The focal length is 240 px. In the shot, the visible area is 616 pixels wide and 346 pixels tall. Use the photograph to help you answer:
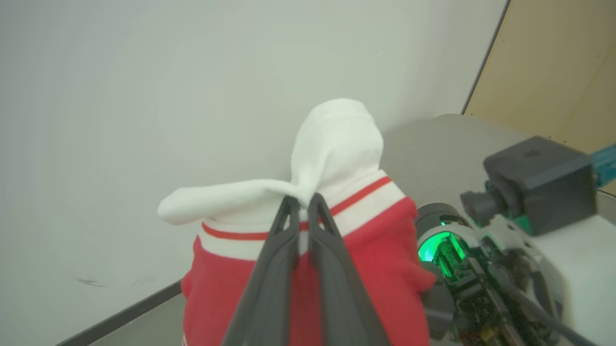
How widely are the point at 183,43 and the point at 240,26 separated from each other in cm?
10.9

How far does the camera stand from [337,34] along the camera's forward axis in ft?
1.94

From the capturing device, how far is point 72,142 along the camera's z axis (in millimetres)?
340

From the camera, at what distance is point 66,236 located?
0.39 meters

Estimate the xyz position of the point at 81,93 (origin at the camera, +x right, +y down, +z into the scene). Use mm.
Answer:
(-320, -104, 324)

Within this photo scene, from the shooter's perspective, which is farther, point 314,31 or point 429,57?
point 429,57

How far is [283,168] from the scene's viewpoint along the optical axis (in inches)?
26.82

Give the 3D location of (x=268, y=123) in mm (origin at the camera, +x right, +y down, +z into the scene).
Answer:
(-91, -105, 578)

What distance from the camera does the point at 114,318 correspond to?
20.23 inches

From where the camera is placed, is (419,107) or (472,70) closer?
(419,107)

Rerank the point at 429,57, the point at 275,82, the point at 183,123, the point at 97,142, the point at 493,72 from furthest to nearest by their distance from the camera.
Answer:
the point at 493,72 > the point at 429,57 > the point at 275,82 > the point at 183,123 > the point at 97,142

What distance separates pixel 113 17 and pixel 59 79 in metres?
0.11

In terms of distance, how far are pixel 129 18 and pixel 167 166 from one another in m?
0.25

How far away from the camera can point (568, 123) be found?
111.9cm

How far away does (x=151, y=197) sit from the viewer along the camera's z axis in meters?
0.46

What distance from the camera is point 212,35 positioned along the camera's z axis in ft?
1.34

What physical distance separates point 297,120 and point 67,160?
0.46 meters

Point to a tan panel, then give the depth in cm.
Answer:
(553, 63), 112.0 cm
